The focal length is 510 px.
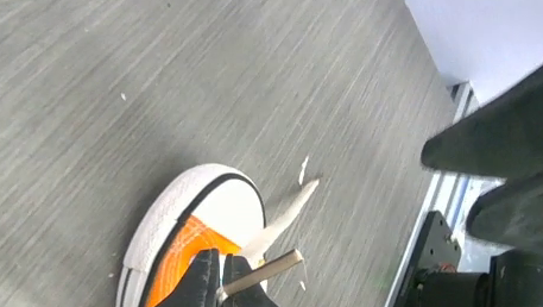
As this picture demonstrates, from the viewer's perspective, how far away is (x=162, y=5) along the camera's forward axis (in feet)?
1.093

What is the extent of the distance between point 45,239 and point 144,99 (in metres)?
0.104

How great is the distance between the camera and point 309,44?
446mm

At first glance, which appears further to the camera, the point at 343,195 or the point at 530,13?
the point at 530,13

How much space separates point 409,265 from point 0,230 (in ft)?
1.273

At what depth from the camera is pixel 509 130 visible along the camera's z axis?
0.724 ft

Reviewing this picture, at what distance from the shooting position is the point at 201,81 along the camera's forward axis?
346mm

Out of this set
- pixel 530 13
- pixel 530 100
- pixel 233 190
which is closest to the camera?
pixel 530 100

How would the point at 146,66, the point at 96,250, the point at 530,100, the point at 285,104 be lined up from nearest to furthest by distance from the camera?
the point at 530,100
the point at 96,250
the point at 146,66
the point at 285,104

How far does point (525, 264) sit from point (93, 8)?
14.76 inches

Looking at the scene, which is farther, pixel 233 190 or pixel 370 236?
pixel 370 236

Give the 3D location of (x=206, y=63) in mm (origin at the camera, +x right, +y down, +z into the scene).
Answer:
(-45, -60, 353)

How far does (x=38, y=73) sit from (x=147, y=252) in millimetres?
110

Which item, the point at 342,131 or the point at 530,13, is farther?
the point at 530,13

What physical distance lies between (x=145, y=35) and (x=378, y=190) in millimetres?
270

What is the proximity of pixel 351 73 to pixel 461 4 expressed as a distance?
0.212 metres

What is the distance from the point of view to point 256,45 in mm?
395

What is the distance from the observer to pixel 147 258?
0.858 feet

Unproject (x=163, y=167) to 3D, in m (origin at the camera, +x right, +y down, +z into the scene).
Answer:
(-0.067, 0.008, 0.312)

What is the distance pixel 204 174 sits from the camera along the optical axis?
0.957 feet

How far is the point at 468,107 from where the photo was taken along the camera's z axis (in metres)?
0.680

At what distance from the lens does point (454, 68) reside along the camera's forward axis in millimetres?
680

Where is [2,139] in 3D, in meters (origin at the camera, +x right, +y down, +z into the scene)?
(-0.132, -0.007, 0.242)
